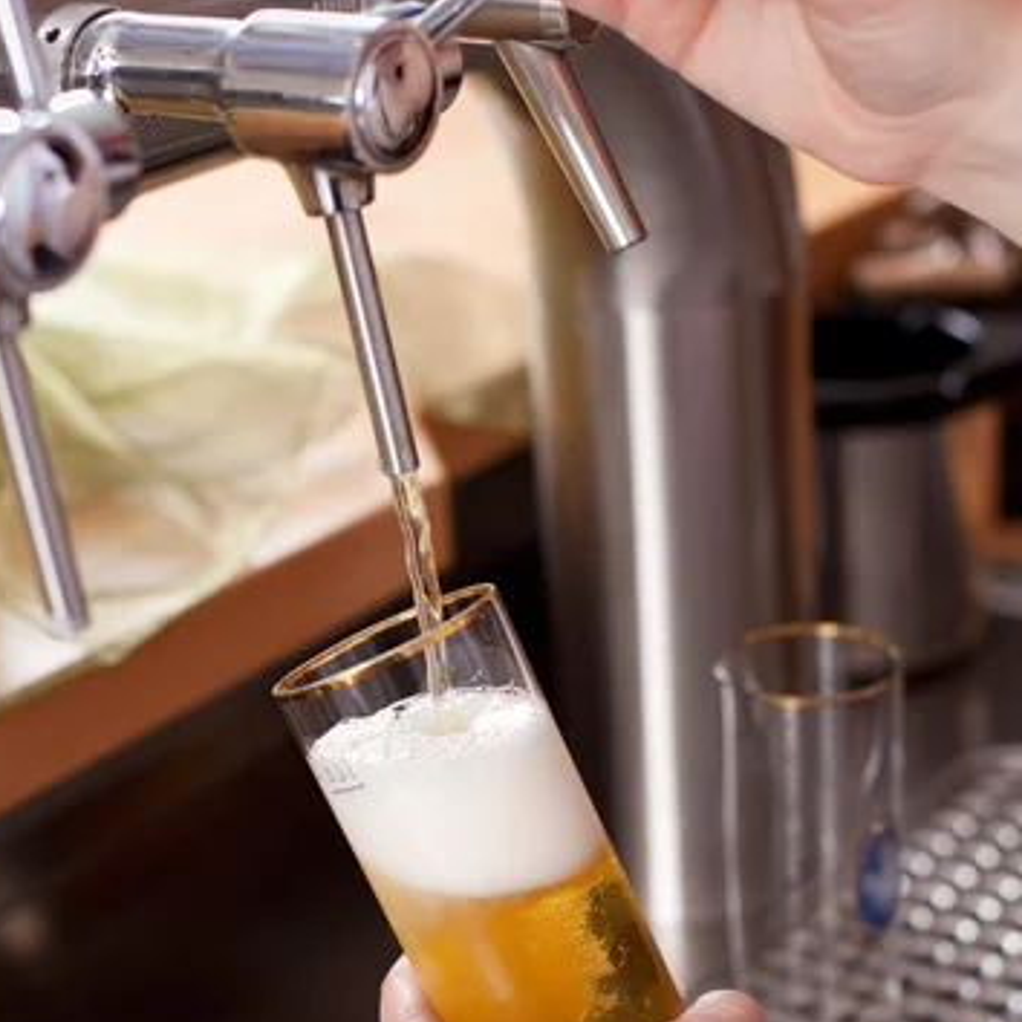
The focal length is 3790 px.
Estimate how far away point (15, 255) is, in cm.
84.7
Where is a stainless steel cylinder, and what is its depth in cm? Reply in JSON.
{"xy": [668, 460], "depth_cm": 136.9}
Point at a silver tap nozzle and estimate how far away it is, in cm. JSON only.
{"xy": [506, 30], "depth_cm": 101.4}
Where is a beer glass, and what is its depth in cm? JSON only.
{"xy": [815, 867], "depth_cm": 133.1}
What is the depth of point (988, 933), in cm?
141.8
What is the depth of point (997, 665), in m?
1.669
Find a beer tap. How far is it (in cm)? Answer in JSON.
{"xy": [293, 122], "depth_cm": 90.7}
